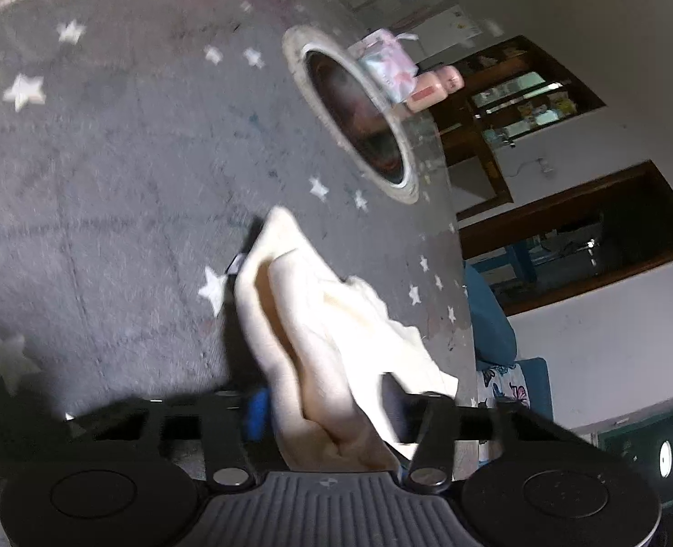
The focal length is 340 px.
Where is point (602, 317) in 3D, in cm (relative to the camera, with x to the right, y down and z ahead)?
(156.4, 22.6, 152.5)

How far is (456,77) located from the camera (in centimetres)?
65.6

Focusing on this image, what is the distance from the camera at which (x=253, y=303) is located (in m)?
0.16

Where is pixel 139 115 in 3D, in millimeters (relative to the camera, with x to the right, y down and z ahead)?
(-113, -95, 157)

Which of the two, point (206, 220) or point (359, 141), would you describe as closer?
point (206, 220)

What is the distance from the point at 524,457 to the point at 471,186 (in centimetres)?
303.2

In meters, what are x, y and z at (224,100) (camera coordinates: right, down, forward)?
(-0.083, -0.132, 0.222)

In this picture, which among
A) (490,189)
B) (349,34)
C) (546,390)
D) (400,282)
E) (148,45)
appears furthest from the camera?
(490,189)

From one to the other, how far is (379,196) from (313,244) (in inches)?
6.66

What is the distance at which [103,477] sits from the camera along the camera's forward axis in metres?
0.05

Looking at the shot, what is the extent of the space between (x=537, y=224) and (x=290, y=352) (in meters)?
2.73

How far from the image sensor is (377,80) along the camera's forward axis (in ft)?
1.90

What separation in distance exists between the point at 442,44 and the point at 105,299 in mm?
4714

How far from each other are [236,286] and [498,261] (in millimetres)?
3320

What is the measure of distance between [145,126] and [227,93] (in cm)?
9.2

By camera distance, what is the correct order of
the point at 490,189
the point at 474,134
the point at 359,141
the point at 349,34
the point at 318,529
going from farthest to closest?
the point at 490,189, the point at 474,134, the point at 349,34, the point at 359,141, the point at 318,529

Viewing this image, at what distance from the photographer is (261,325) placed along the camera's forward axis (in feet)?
0.50

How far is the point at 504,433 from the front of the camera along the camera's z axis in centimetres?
7.1

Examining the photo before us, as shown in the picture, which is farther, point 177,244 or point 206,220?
point 206,220

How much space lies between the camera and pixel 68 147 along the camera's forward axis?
0.384 ft

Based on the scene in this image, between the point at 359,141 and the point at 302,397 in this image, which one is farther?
the point at 359,141

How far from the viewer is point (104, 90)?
139 millimetres

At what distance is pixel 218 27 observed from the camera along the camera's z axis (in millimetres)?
247
